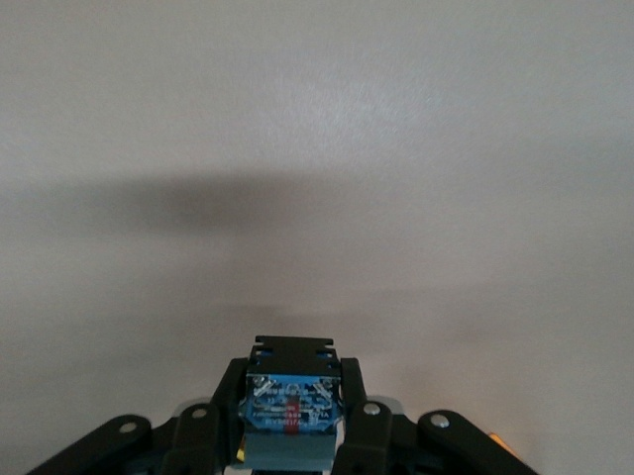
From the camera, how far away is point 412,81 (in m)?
0.195

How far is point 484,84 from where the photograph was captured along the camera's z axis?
7.79 inches

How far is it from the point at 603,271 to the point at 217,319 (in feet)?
0.746

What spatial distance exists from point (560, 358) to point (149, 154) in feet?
0.874

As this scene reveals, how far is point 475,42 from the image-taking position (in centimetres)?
19.3

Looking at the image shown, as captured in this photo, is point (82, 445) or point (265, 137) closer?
point (82, 445)

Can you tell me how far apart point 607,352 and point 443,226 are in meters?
0.138

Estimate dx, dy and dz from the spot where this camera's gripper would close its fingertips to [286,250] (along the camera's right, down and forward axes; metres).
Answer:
(-0.007, -0.053, 0.045)

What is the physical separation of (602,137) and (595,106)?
17 mm

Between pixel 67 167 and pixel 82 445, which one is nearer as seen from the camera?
pixel 82 445

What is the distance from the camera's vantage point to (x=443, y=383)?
0.233 meters

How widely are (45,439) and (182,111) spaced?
0.672 feet

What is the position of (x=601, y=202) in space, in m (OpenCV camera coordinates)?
(0.161, -0.021, 0.216)

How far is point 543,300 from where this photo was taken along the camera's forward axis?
22.6cm

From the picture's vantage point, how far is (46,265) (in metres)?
0.200

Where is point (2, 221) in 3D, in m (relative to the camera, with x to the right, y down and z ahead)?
(-0.162, -0.009, 0.194)

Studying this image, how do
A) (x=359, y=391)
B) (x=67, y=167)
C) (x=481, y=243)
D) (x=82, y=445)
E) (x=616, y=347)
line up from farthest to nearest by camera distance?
(x=616, y=347) > (x=481, y=243) > (x=67, y=167) > (x=359, y=391) > (x=82, y=445)

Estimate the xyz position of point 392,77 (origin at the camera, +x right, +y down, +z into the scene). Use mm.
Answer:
(37, -82, 194)

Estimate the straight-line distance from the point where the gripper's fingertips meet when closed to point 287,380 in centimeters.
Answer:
3.6

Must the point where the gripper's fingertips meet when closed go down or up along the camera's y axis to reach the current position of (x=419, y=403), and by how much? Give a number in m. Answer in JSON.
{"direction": "down", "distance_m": 0.041}

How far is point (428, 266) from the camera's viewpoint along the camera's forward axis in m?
0.217

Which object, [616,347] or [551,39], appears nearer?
[551,39]

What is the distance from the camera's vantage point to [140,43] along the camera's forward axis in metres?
0.182

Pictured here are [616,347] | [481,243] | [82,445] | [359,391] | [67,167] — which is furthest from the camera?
[616,347]

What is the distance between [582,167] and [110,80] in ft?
0.827

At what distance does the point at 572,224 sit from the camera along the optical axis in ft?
0.714

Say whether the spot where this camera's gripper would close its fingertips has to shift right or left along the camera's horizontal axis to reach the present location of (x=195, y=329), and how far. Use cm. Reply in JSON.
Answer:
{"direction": "left", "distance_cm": 5.8}
